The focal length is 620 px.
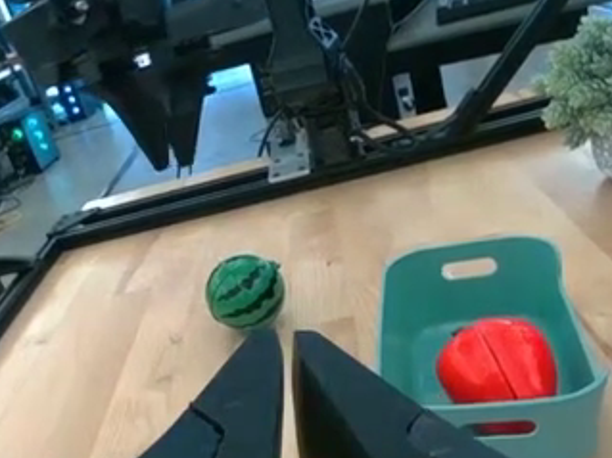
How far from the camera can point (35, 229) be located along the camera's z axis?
141.85 inches

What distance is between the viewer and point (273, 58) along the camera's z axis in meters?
0.67

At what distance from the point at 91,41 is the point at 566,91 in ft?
1.23

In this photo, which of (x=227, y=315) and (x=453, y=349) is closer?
(x=453, y=349)

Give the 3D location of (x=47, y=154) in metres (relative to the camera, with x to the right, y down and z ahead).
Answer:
(-2.078, -0.602, 4.794)

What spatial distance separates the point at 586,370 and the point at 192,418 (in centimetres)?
29.0

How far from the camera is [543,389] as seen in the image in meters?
0.31

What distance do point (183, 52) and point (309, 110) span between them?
325 mm

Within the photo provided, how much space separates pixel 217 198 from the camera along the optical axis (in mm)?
744

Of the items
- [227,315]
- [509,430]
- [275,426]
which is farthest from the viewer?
[227,315]

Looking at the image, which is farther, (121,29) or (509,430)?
(121,29)

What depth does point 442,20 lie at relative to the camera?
108.5cm

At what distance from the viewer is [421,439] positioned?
0.222ft

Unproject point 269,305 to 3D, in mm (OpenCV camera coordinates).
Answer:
(-29, 58, 466)

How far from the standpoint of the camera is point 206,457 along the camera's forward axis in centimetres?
6.2

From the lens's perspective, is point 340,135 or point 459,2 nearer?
point 340,135

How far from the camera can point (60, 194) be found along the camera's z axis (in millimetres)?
4135

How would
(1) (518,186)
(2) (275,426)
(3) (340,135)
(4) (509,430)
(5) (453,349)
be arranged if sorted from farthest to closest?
(3) (340,135)
(1) (518,186)
(5) (453,349)
(4) (509,430)
(2) (275,426)

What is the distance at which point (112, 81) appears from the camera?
40.7cm

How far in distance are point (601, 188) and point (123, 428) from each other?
44.2cm

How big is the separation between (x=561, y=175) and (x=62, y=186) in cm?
415.8

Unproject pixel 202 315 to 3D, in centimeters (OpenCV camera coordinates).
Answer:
(-9.1, 7.5, 53.2)

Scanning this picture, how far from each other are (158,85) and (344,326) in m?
0.22
